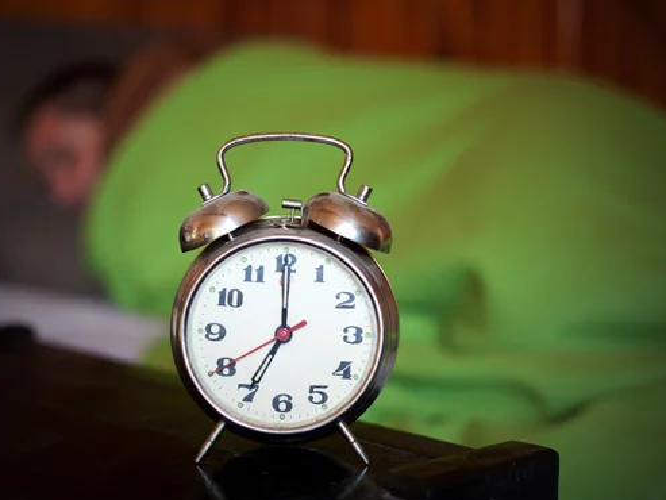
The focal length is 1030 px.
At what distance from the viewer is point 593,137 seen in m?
1.34

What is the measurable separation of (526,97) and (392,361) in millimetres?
767

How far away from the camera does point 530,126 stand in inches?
53.5

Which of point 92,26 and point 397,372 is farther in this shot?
point 92,26

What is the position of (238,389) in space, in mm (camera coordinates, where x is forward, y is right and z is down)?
(739, -68, 101)

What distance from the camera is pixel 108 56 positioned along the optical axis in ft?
6.72

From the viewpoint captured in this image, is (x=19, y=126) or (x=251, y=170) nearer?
(x=251, y=170)

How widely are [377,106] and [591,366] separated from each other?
2.14ft

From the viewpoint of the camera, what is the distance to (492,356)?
3.48 ft

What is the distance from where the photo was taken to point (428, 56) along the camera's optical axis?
206 centimetres

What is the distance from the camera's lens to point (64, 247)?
185 cm

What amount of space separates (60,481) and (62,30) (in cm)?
160

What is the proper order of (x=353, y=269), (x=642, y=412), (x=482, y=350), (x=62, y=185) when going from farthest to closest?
(x=62, y=185), (x=482, y=350), (x=642, y=412), (x=353, y=269)

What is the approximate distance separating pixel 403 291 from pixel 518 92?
394 millimetres

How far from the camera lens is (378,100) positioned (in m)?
1.56

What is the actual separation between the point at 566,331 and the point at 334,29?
1262 millimetres

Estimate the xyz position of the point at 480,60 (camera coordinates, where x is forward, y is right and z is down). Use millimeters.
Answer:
(1982, 283, -364)

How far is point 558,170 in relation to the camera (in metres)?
1.27

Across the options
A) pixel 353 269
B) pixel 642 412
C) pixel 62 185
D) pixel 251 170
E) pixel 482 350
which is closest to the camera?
pixel 353 269

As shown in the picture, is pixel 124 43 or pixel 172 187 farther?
pixel 124 43

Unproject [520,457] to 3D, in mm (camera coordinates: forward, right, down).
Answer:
(683, 124, 137)

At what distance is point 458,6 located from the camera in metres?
1.98

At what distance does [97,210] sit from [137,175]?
111 mm
